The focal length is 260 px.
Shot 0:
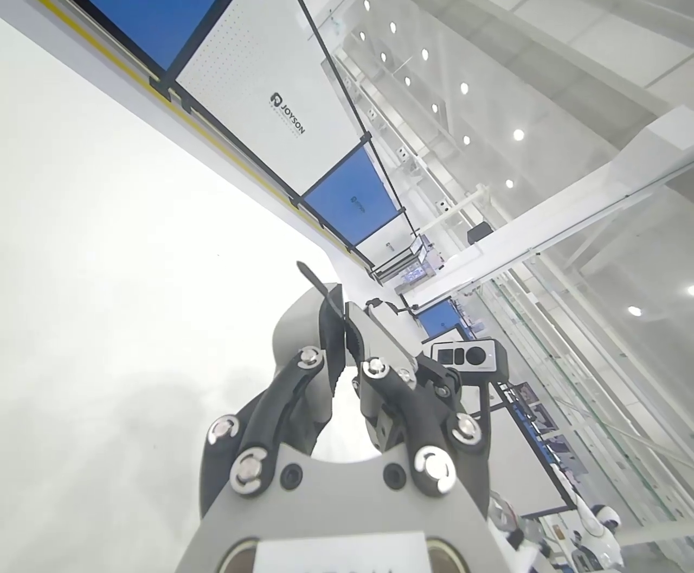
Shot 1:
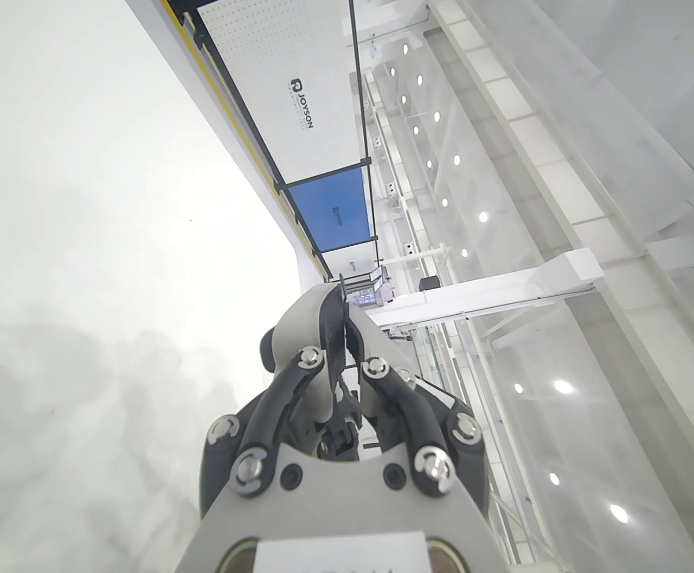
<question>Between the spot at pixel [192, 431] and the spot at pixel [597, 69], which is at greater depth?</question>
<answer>spot at pixel [597, 69]</answer>
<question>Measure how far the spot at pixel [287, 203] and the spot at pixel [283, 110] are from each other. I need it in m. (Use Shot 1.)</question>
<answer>0.98</answer>
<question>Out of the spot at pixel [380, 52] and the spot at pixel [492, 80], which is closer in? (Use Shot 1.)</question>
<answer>spot at pixel [492, 80]</answer>
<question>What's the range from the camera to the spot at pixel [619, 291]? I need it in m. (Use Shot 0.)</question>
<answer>3.40</answer>
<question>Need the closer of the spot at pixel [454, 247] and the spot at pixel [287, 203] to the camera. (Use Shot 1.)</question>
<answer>spot at pixel [287, 203]</answer>
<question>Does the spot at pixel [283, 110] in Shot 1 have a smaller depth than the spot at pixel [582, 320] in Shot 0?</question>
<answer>Yes</answer>
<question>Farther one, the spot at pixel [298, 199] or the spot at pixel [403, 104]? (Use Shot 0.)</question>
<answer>spot at pixel [403, 104]</answer>
